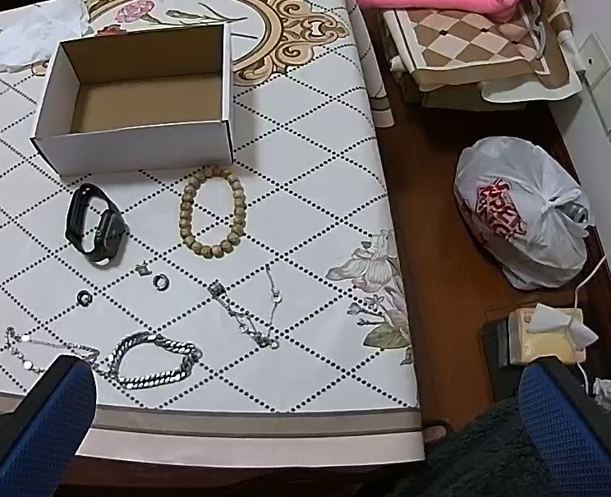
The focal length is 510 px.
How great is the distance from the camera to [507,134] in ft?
3.375

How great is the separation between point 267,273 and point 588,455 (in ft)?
1.215

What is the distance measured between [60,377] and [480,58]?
2.949 ft

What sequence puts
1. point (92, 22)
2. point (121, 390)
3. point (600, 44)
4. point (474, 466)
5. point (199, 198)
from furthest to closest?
point (600, 44) > point (92, 22) > point (199, 198) > point (121, 390) > point (474, 466)

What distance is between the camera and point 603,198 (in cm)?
83.5

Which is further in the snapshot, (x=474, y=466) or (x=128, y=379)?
(x=128, y=379)

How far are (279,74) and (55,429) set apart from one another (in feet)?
1.587

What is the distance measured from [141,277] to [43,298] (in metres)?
0.098

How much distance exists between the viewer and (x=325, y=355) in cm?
41.2

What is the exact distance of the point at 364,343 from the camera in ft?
1.366

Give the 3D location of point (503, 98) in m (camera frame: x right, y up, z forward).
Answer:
(0.359, 0.267, 0.842)

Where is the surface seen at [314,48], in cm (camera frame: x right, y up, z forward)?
(1.0, 22.2, 53.3)

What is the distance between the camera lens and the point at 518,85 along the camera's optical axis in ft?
2.736

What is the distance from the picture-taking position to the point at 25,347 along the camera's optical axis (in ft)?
1.311

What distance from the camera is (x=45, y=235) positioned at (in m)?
0.439

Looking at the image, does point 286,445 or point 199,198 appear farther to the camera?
point 199,198

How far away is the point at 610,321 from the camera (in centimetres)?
82.5

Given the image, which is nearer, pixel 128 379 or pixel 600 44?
pixel 128 379

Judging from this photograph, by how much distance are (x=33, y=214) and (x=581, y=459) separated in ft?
1.612

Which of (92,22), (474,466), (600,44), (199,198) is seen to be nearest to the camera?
(474,466)

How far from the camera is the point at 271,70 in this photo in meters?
0.519

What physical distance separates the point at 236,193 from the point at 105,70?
20.7cm

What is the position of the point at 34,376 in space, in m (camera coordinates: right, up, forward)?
(-0.238, -0.116, 0.391)
